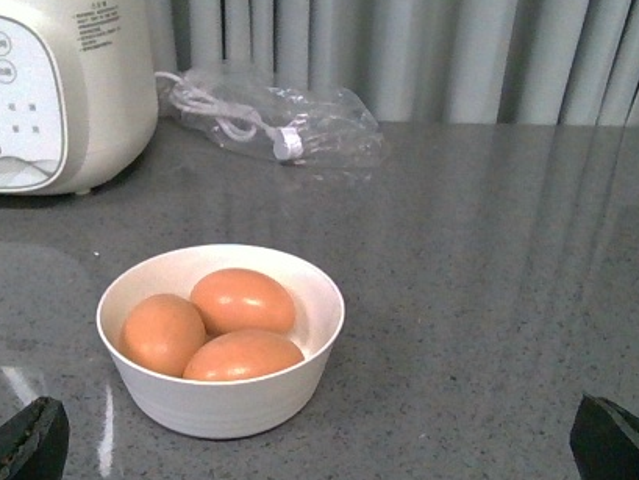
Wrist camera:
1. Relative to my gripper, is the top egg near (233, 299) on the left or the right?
left
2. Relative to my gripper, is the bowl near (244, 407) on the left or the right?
left
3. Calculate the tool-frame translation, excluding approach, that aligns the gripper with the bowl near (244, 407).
1.4 centimeters left, 11.2 centimeters down
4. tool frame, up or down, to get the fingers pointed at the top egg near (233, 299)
down
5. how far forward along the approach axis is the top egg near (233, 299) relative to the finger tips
19.7 centimeters
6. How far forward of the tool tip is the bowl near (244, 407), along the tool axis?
12.7 centimeters
